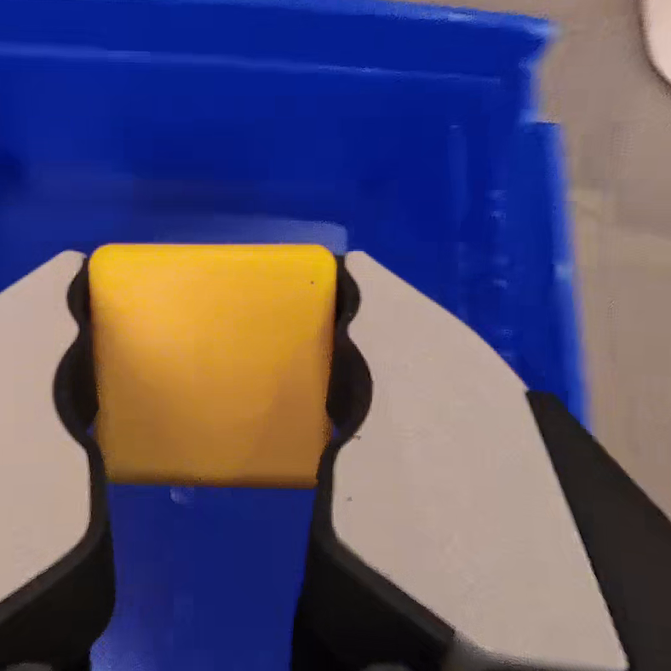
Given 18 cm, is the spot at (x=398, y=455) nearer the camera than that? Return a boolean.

true

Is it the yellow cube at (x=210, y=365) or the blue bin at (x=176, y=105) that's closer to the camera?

the yellow cube

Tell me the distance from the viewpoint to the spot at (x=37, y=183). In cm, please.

26.8 cm

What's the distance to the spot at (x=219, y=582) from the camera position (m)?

0.260 m

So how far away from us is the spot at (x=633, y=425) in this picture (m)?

0.320 m

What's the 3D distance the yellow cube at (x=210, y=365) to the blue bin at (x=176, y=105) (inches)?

6.2 in

